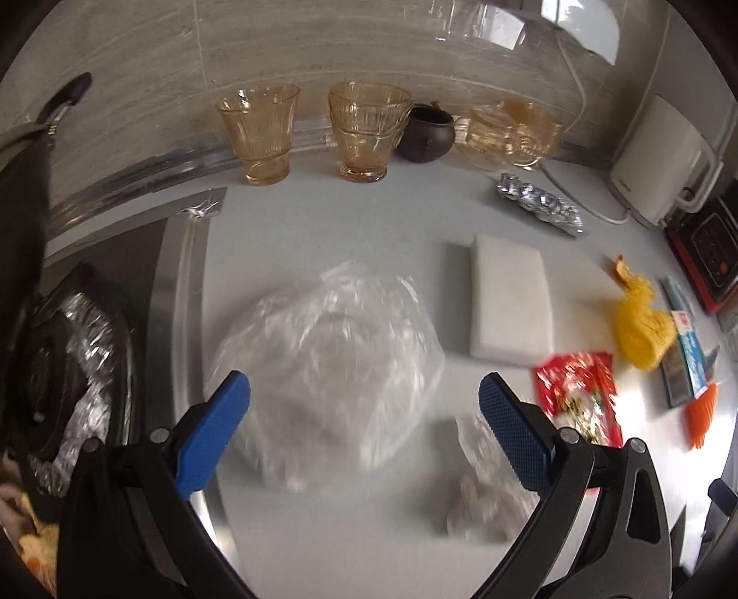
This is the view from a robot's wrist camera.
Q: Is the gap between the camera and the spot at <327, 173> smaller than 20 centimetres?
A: No
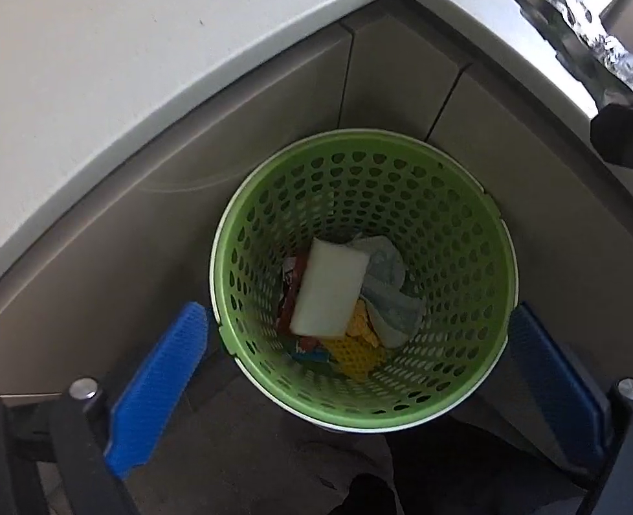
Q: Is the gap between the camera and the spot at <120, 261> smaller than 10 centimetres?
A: No
